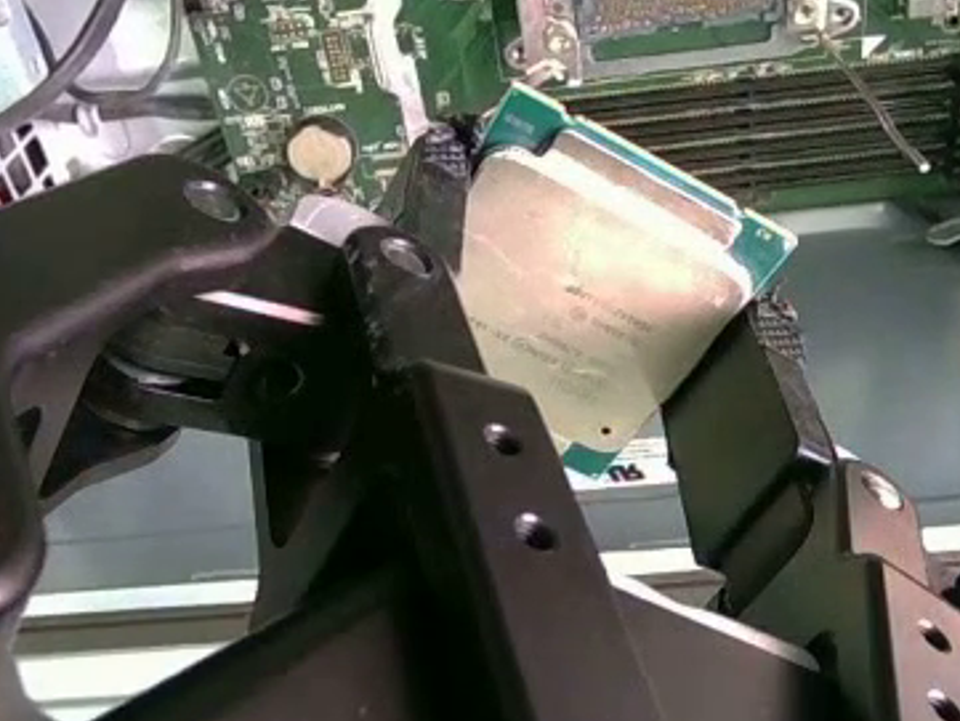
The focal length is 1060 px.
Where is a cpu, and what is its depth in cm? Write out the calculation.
Pixel: (602, 296)
Edge pixels: (468, 154), (696, 362)
Size in pixels = sqrt((696 - 468)**2 + (362 - 154)**2) = 309 px
Real size ~ 4.3 cm
Depth = focal length * real size / size in pixels = 1060 * 4.3 / 309 = 14.8 cm
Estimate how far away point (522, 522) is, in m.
0.08
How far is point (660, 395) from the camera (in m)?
0.15
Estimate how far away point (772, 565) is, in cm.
11.4
